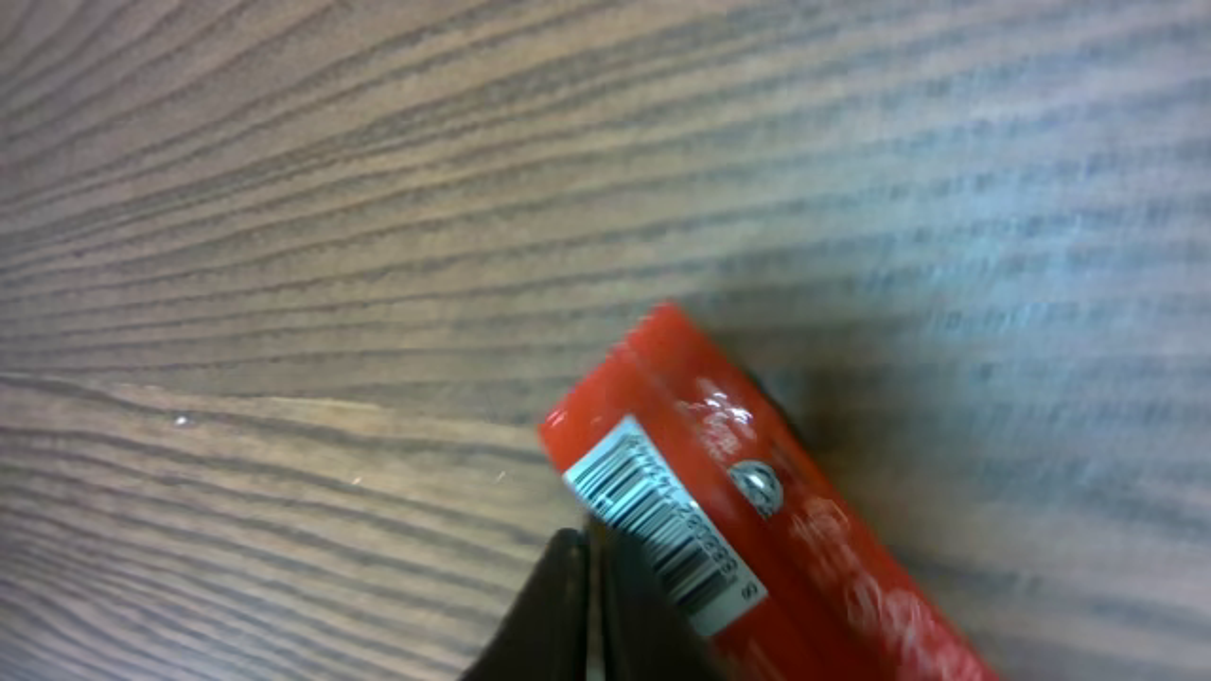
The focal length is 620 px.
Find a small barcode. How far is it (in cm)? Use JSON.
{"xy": [625, 481], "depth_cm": 8.9}
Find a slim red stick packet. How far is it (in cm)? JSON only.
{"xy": [678, 456], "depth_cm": 8.7}
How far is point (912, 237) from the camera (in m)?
0.092
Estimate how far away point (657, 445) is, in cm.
8.8
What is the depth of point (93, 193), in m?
0.163
